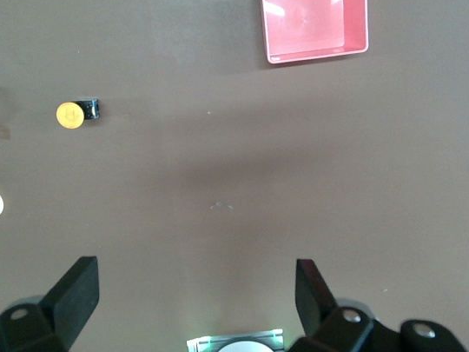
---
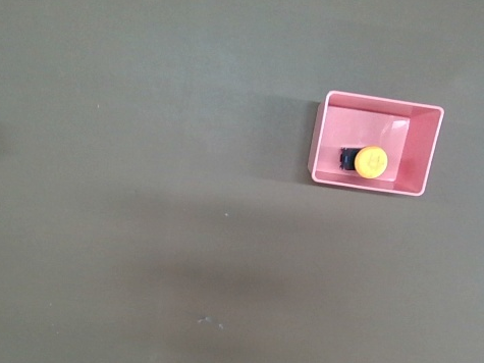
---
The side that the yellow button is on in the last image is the right.
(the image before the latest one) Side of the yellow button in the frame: left.
